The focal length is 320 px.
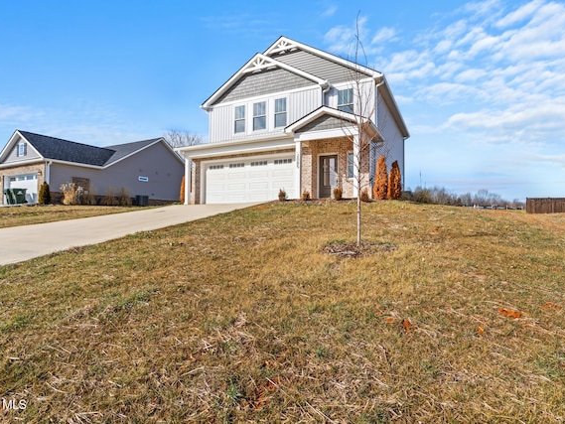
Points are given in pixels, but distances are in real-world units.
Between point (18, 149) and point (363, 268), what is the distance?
2858cm

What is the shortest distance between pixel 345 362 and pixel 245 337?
3.18 feet

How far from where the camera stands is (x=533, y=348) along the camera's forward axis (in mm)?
2771

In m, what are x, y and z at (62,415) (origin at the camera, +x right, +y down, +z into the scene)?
(-1.55, 1.43, 2.31)

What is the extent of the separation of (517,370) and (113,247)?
6.69 metres

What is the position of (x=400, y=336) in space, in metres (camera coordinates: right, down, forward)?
(1.12, 1.17, 3.01)

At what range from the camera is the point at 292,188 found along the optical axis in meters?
14.7

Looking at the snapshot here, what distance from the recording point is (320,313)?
347 cm

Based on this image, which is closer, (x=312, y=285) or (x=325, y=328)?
(x=325, y=328)

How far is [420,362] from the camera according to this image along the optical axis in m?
2.64

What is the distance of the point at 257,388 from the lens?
246 centimetres

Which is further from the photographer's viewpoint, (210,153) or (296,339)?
(210,153)

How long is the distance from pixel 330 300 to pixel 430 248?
9.54 ft

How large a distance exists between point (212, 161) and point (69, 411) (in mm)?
15422

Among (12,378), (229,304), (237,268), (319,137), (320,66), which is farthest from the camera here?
(320,66)

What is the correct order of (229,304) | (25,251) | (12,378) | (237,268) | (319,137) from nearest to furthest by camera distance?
(12,378) < (229,304) < (237,268) < (25,251) < (319,137)

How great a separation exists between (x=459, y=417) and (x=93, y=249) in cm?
666

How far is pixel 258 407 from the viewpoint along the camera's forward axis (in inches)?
89.8

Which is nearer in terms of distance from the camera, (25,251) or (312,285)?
(312,285)

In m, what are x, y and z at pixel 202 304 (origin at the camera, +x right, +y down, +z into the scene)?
(-0.93, 1.07, 3.77)

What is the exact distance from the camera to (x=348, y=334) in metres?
3.07

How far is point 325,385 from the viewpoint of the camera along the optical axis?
246 cm

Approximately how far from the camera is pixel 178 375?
8.60ft
